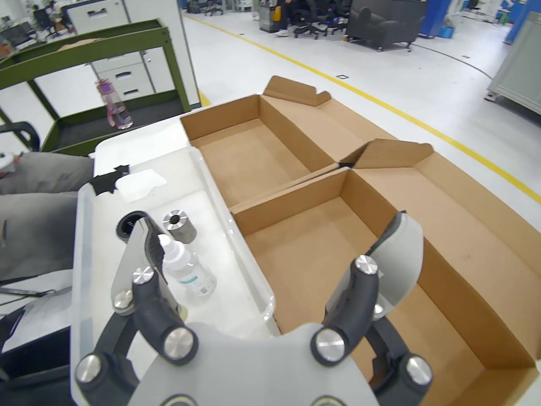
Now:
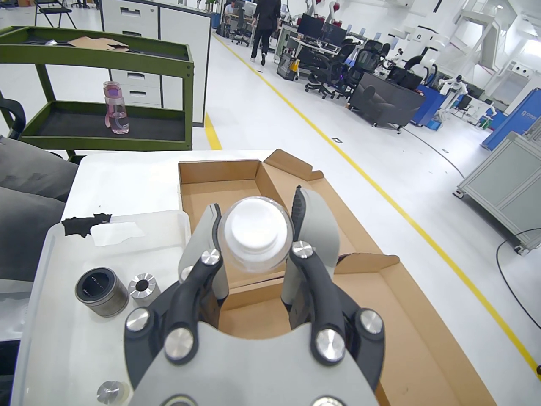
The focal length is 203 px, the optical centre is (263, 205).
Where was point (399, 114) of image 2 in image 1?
[404, 30]
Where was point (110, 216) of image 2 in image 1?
[127, 166]
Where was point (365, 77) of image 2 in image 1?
[356, 0]
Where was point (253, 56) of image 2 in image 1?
[230, 22]
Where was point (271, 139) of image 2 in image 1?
hidden
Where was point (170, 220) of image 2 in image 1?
[184, 160]
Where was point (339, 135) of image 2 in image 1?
[344, 71]
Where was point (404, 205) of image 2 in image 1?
[432, 124]
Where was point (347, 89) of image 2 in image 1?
[340, 20]
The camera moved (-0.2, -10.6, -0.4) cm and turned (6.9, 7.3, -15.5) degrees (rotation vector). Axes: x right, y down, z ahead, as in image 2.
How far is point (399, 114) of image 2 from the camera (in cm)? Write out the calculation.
Match in image 1: (404, 30)
Lens distortion: too large to triangulate
Depth by eye ≈ 328.2 cm
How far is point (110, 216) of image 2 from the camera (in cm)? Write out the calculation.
Match in image 1: (127, 166)
Lens distortion: small
With the camera's turn undone = (127, 166) rotated by (-6.9, -7.3, 15.5) degrees = (105, 147)
Disparity in y = 147 - 216 = -69 px
Pixels from centre = 147 - 205 = -58 px
Depth = (focal length * move down - pixels from centre * move ahead) / disparity = (203 * (-10.6) - (-58) * (-0.4)) / (-69) = (-2151.8 - 23.2) / (-69) = -2175 / (-69) = 31.5 cm
